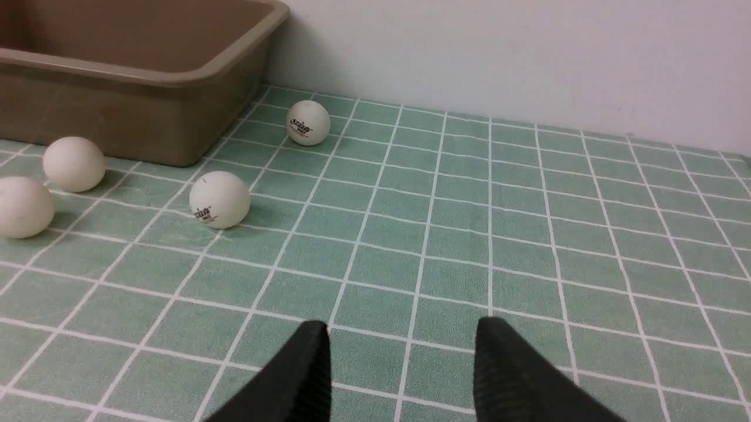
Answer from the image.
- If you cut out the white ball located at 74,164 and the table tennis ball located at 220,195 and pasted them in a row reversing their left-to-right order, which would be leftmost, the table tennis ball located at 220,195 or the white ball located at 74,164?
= the table tennis ball
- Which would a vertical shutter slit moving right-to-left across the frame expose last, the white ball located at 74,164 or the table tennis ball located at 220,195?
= the white ball
